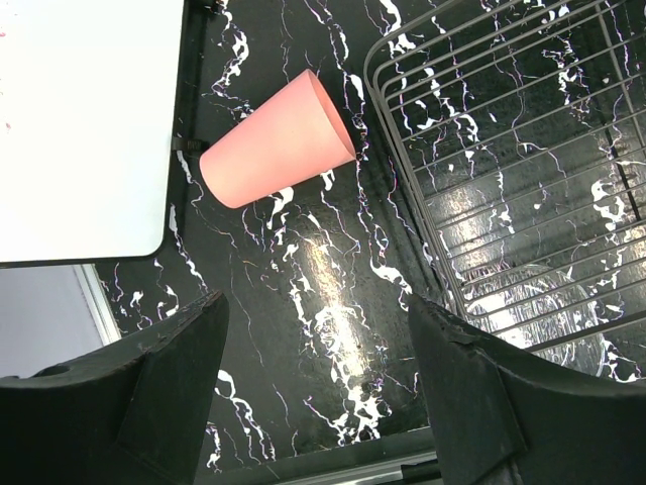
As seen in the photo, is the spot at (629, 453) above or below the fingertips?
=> below
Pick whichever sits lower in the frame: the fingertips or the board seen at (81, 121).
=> the fingertips
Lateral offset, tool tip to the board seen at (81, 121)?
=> left: 207 millimetres
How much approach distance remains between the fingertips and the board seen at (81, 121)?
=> 213 millimetres
